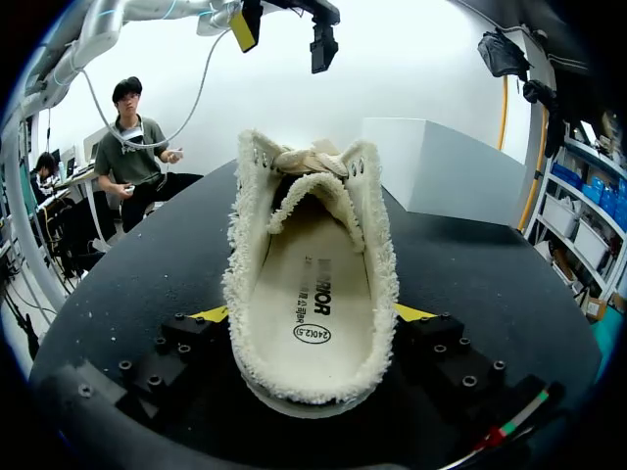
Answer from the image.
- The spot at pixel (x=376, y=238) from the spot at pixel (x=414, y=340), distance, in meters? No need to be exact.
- 0.05 m
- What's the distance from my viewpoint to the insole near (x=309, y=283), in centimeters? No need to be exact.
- 12 cm
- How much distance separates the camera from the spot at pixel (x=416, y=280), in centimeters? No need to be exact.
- 16 cm
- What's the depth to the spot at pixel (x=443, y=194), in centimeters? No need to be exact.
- 27 cm
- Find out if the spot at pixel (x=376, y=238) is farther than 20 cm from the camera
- no
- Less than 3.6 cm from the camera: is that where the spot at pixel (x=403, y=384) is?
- no
